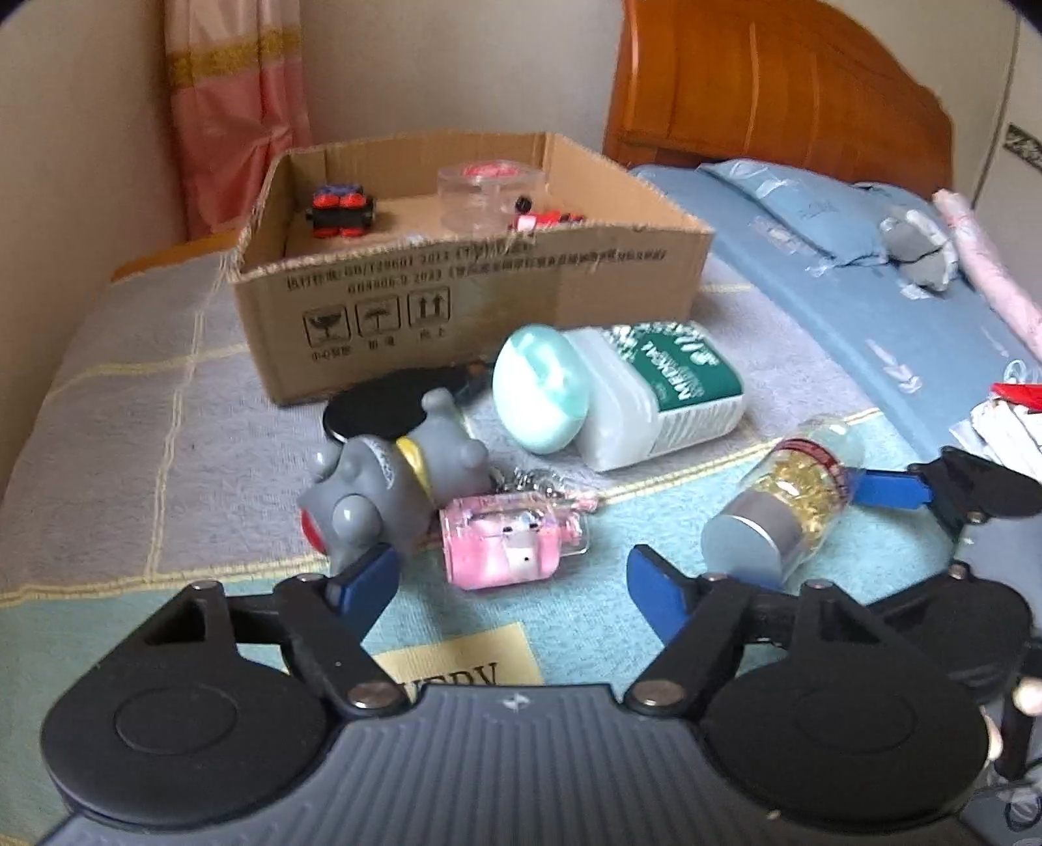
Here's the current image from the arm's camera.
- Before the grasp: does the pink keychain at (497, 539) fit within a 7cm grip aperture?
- yep
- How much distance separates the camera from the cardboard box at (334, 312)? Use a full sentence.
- The cardboard box at (334, 312) is at a depth of 20.1cm.
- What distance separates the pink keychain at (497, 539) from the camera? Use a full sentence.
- The camera sees the pink keychain at (497, 539) at a depth of 16.2cm.
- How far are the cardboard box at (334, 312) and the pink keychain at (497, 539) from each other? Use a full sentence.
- From the cardboard box at (334, 312) to the pink keychain at (497, 539) it is 12.3cm.
